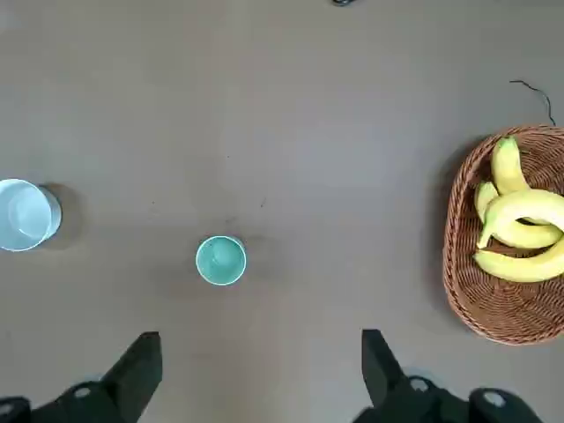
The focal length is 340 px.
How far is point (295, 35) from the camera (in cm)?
57.8
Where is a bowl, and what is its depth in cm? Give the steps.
Pixel: (27, 213)
Opposite edges: (30, 182), (30, 248)
Apparent size = 248 - 182 = 66 px
Real size ≈ 11.1 cm
Depth = focal length × real size / apparent size = 340 × 11.1 / 66 = 57.2 cm
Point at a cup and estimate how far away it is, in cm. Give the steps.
Pixel: (220, 261)
Opposite edges: (196, 260), (246, 260)
Apparent size = 246 - 196 = 50 px
Real size ≈ 8.1 cm
Depth = focal length × real size / apparent size = 340 × 8.1 / 50 = 55.1 cm
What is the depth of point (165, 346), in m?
0.618
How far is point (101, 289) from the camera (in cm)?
61.2
